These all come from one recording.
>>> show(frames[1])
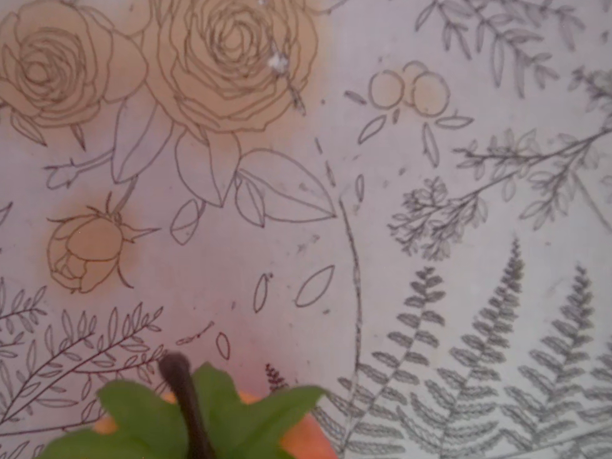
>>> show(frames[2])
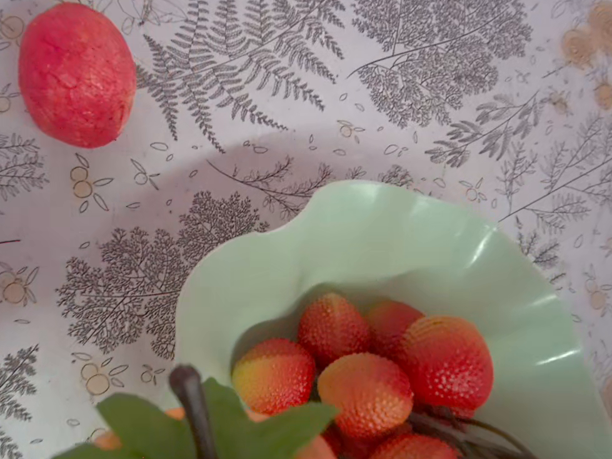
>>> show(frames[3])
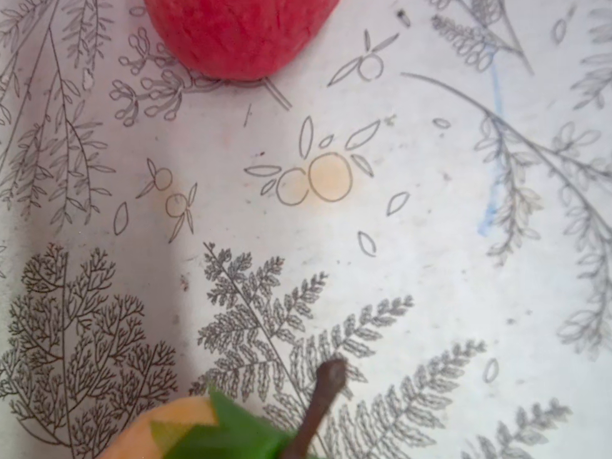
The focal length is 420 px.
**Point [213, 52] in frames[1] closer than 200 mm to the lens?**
yes

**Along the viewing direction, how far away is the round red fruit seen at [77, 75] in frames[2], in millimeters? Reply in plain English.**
Maybe 171 mm.

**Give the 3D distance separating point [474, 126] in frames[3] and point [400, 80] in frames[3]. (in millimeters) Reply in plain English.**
Straight line: 22 mm.

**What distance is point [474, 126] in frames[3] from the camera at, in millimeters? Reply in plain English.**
It's roughly 122 mm from the lens.

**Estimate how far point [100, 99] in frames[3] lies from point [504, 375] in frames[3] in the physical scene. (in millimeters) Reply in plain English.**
Best guess: 135 mm.

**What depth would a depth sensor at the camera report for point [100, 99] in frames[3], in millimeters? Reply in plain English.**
About 130 mm from the camera.

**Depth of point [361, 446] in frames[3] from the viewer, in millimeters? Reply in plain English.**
Depth: 103 mm.

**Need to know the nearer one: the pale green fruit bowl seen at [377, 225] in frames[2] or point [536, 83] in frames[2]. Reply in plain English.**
The pale green fruit bowl seen at [377, 225] in frames[2] is closer to the camera.

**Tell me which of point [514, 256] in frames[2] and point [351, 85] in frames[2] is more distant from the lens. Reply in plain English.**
Point [351, 85] in frames[2] lies farther out.

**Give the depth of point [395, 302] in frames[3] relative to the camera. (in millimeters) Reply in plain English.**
That's 111 mm.

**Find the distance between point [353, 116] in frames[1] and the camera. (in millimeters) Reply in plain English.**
107 mm or so.

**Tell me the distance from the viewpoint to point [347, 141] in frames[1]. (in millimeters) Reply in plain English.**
Estimated at 107 mm.

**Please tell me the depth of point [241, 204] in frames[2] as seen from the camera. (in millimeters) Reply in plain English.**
241 mm or so.

